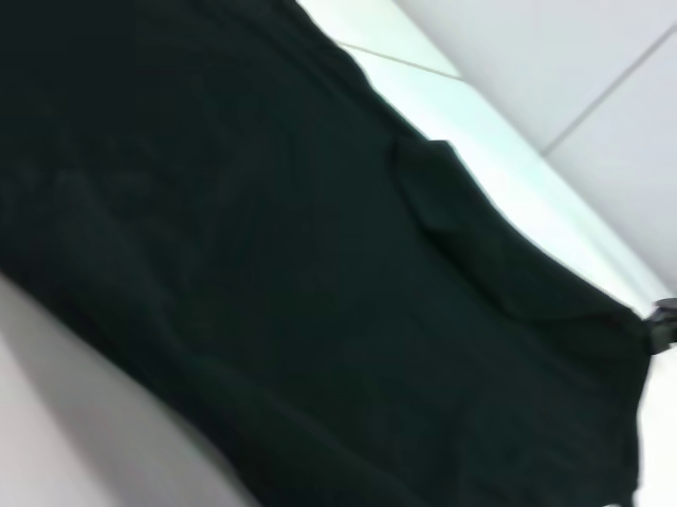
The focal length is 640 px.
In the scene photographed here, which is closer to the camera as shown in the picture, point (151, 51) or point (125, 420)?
point (125, 420)

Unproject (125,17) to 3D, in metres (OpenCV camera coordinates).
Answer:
(-0.131, -0.153, 0.413)

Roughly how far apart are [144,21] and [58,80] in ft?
0.37

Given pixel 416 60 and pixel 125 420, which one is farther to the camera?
pixel 416 60

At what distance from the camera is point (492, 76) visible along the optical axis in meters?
0.97

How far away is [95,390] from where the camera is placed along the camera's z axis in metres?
0.23

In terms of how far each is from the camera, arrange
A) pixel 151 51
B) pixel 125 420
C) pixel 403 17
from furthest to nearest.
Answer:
pixel 403 17, pixel 151 51, pixel 125 420

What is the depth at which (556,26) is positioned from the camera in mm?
911

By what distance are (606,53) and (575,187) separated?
0.18m

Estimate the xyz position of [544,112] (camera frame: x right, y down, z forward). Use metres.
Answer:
(0.307, -0.209, 0.935)

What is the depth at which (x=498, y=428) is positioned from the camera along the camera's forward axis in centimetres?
36.2

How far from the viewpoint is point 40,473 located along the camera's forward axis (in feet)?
0.66

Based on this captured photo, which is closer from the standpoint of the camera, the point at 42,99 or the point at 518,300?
the point at 42,99

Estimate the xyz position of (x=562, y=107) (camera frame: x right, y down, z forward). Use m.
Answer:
(0.327, -0.213, 0.921)

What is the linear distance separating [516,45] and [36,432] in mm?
900

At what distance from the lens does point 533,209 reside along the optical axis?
2.340ft

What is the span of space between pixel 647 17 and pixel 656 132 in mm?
149

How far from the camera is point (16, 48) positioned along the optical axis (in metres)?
0.33

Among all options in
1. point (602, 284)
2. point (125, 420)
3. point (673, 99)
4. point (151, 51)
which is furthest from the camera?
point (673, 99)

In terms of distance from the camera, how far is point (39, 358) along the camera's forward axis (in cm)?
22.9

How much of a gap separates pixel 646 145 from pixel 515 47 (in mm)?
234

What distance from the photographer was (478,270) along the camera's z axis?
0.47m
